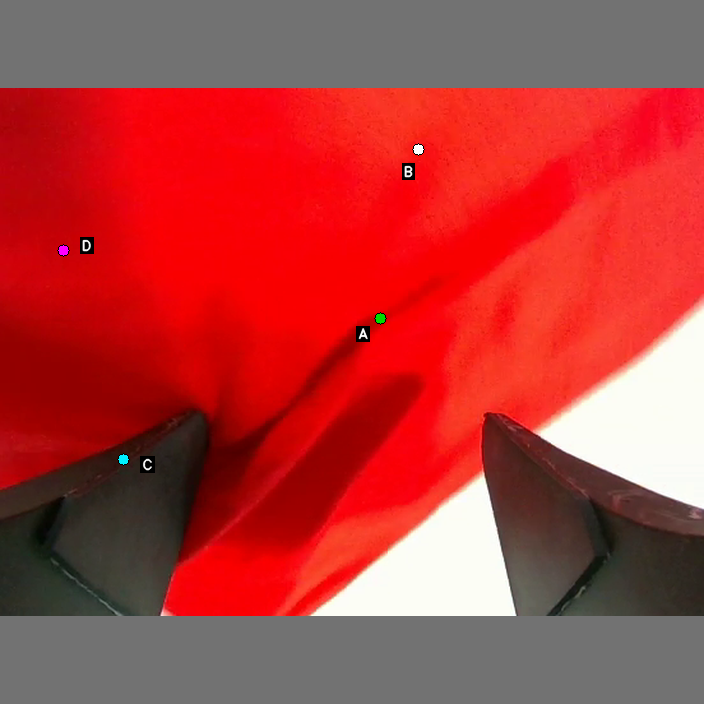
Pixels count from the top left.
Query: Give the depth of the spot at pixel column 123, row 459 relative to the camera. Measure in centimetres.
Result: 10.4 cm.
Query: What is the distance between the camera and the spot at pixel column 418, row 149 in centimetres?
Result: 13.5 cm.
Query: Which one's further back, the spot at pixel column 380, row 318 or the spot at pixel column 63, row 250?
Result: The spot at pixel column 380, row 318.
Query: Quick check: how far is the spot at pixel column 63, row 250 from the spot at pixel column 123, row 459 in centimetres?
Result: 5.0 cm.
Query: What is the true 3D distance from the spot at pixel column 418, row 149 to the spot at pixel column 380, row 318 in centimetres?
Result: 4.8 cm.
